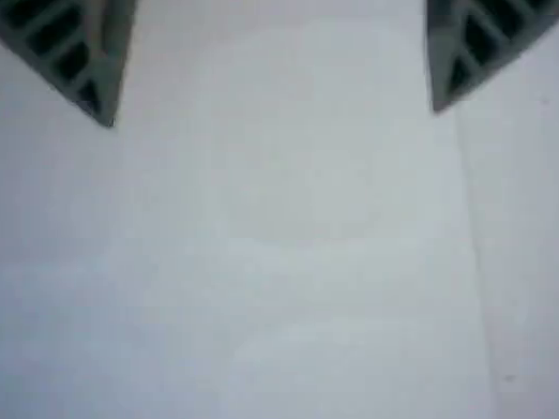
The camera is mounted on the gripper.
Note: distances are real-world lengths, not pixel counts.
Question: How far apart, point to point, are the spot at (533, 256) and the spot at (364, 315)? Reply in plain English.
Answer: The distance from the spot at (533, 256) to the spot at (364, 315) is 90 mm.

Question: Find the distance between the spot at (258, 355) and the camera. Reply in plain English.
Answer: Along the camera's viewing axis, the spot at (258, 355) is 255 mm out.

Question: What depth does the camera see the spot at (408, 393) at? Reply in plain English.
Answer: Seen from the camera, the spot at (408, 393) lies at a depth of 257 mm.

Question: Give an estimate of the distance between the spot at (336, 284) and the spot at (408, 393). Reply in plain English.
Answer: As the crow flies, the spot at (336, 284) to the spot at (408, 393) is 68 mm.

